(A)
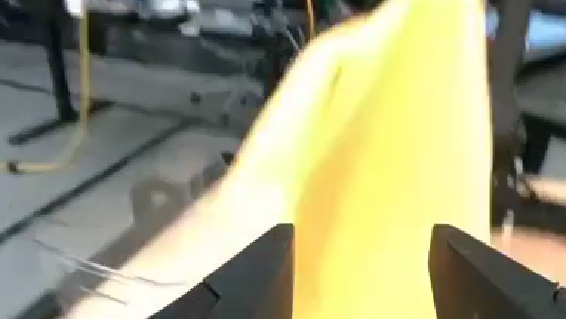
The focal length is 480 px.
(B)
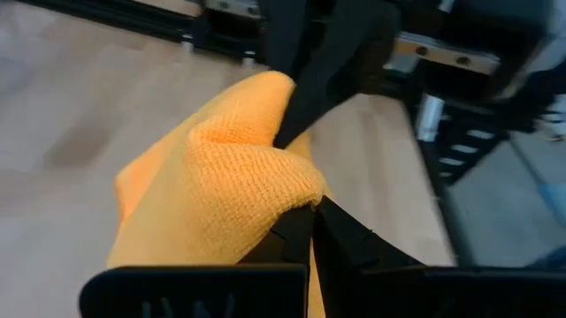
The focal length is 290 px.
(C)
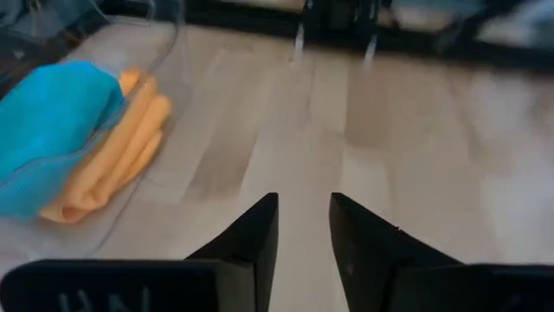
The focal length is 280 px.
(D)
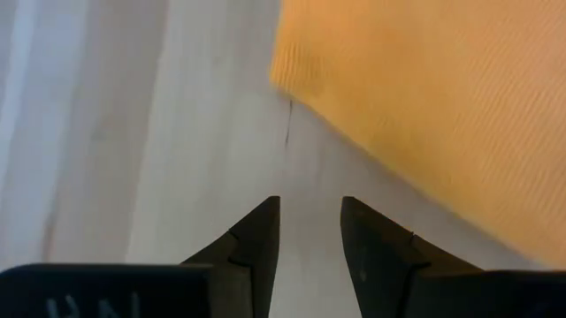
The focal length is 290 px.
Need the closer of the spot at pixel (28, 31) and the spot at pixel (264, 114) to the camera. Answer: the spot at pixel (264, 114)
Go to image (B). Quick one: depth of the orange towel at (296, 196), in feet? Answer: around 0.3 ft
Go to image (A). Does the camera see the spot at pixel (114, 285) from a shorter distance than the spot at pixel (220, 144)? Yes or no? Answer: yes
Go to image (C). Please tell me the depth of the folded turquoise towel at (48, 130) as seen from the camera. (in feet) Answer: around 0.7 ft
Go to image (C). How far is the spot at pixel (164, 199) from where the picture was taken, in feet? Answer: around 0.8 ft
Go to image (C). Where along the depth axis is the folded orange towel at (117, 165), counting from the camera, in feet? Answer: around 0.8 ft
